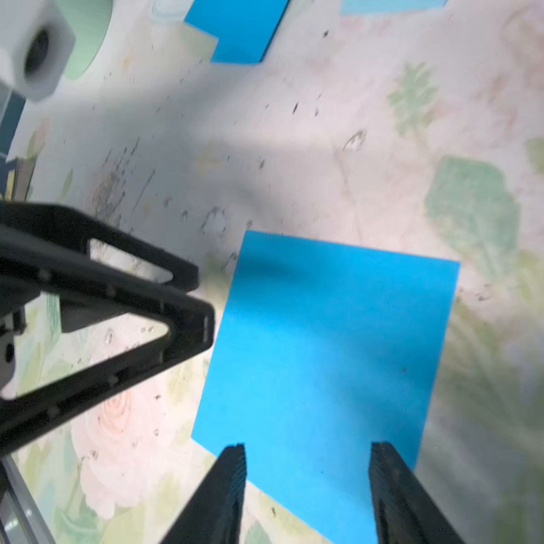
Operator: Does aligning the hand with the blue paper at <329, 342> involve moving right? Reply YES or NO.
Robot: YES
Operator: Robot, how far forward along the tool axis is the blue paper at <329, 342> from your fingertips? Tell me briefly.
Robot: It's 5.5 centimetres.
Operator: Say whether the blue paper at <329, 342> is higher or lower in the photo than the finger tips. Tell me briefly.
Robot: The blue paper at <329, 342> is higher in the photo.
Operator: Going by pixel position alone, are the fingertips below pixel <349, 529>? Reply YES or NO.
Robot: NO.
